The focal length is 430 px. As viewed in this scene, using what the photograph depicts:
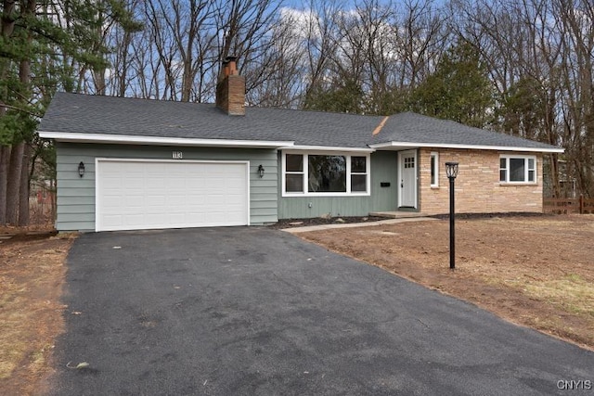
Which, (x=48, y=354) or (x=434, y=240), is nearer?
(x=48, y=354)

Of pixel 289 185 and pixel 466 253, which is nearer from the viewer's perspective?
pixel 466 253

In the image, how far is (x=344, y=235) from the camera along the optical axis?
10.0m

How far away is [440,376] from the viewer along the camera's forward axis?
10.1 ft

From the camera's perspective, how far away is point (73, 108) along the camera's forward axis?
38.8ft

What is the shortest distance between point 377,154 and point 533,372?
12.0m

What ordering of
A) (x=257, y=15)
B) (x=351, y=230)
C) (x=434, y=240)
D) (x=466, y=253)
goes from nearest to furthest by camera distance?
1. (x=466, y=253)
2. (x=434, y=240)
3. (x=351, y=230)
4. (x=257, y=15)

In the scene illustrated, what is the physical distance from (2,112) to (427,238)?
43.2 feet

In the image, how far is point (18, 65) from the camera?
15.0m

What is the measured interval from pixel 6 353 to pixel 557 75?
24356mm

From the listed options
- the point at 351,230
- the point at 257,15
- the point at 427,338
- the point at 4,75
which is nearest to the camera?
the point at 427,338

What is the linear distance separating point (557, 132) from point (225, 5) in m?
18.6

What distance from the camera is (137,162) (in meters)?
11.0

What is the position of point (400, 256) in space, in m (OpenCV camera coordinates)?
(1.82, 1.03, 7.48)

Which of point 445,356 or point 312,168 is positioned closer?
point 445,356

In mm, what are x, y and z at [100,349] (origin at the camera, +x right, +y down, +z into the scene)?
(-1628, 1254, 3533)

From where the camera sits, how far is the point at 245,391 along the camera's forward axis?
2.86 m

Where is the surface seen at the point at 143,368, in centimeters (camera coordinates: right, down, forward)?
(-115, 128, 318)

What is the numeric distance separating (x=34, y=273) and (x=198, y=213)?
18.4 feet

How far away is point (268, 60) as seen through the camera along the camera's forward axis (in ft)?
80.5

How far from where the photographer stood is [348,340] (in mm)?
3744

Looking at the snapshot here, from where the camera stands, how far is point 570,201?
60.0 feet

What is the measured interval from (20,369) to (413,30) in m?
26.1
